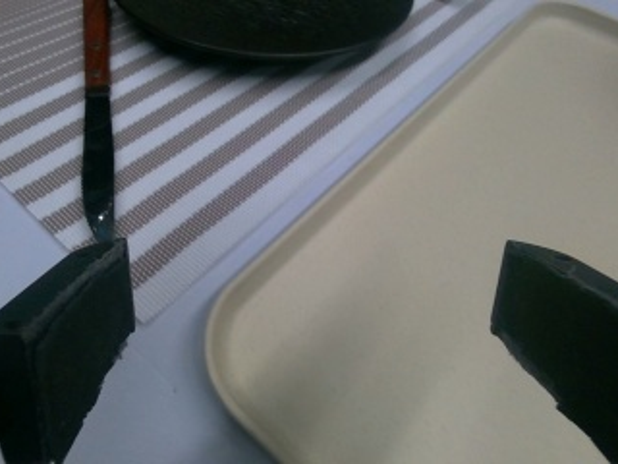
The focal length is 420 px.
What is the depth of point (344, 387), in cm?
15.3
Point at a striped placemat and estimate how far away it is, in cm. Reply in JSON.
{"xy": [228, 130], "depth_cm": 22.7}
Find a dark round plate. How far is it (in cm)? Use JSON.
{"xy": [271, 29], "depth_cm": 26.9}
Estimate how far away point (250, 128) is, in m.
0.229
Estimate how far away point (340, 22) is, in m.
0.276
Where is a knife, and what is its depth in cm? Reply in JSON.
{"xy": [97, 138], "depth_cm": 20.8}
